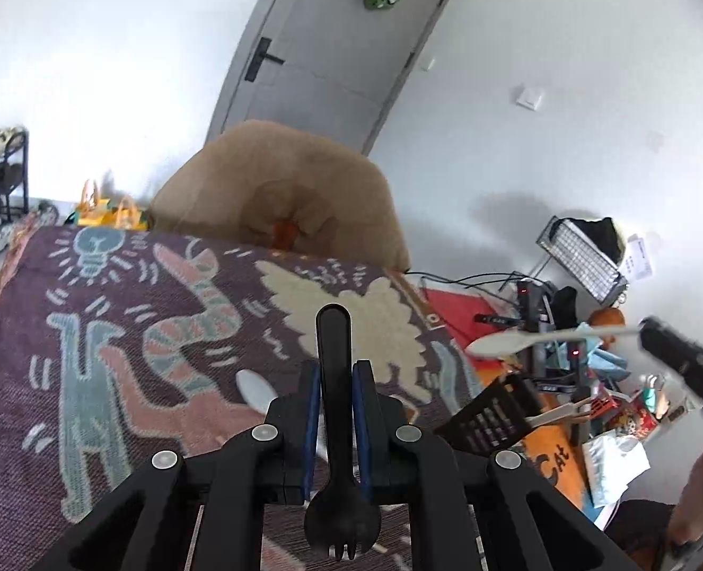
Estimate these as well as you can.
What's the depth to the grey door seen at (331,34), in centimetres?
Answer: 124.7 centimeters
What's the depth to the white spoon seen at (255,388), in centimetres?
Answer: 30.4 centimeters
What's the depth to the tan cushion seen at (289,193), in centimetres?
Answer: 67.8 centimeters
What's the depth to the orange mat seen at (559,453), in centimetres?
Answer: 45.4 centimeters
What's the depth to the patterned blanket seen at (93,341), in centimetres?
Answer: 25.6 centimeters
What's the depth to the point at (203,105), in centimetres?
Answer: 127.6 centimeters
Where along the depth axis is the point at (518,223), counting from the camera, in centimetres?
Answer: 98.1 centimeters
